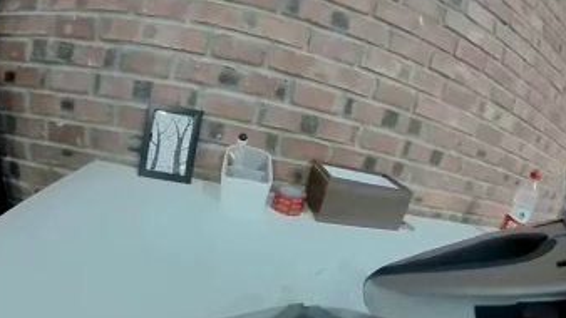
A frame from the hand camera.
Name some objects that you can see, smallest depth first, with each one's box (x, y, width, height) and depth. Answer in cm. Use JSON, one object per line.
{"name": "black picture frame", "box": [137, 105, 66, 79], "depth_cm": 46.7}
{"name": "clear plastic bottle", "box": [226, 132, 22, 42], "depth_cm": 47.0}
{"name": "brown tissue box", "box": [306, 162, 106, 67], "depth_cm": 47.7}
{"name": "red can", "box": [271, 186, 35, 30], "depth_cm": 47.9}
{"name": "clear plastic bottle", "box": [501, 171, 40, 58], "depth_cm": 57.4}

